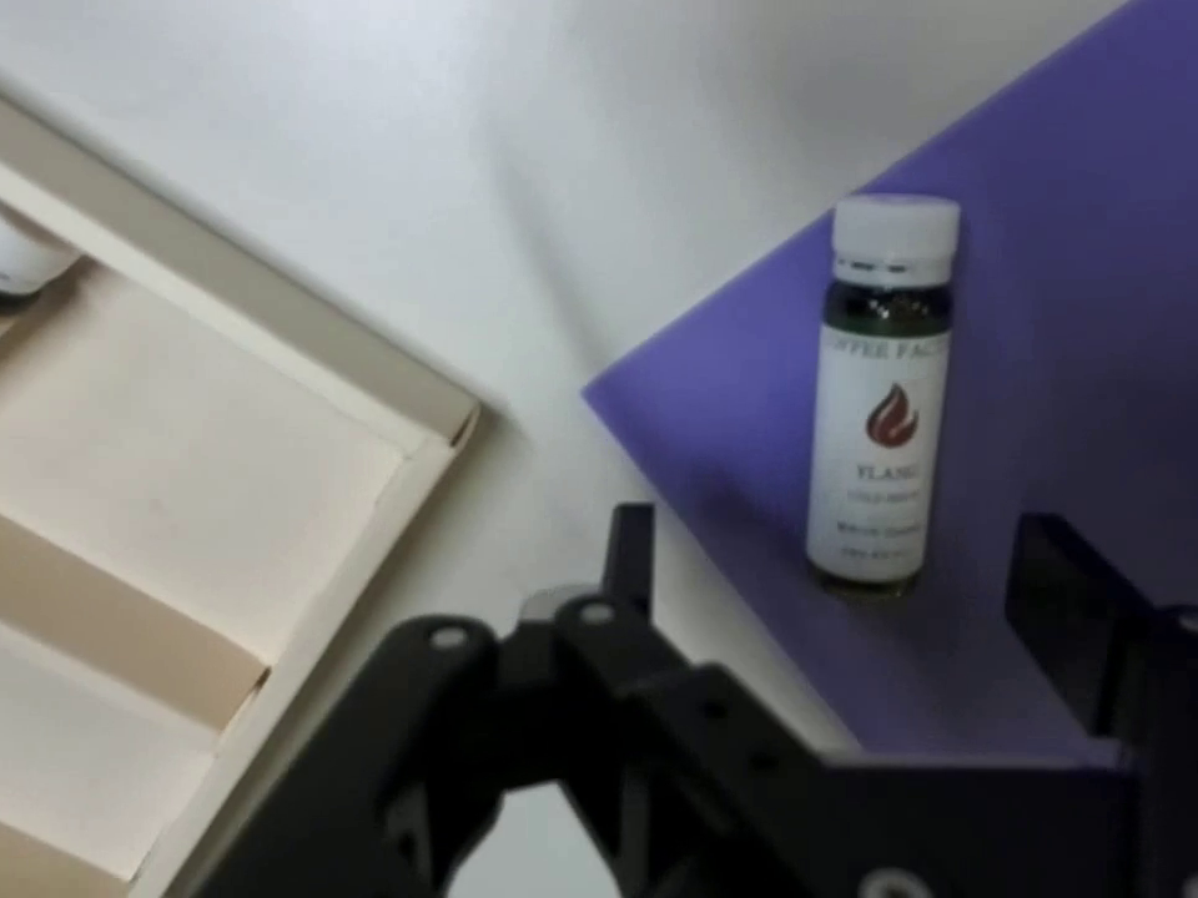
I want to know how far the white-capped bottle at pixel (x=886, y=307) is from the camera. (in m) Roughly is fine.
Roughly 0.17 metres.
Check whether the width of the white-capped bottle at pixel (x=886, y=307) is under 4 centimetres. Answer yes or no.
yes
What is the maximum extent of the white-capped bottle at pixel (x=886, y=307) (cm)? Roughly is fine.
About 8 centimetres, I think.
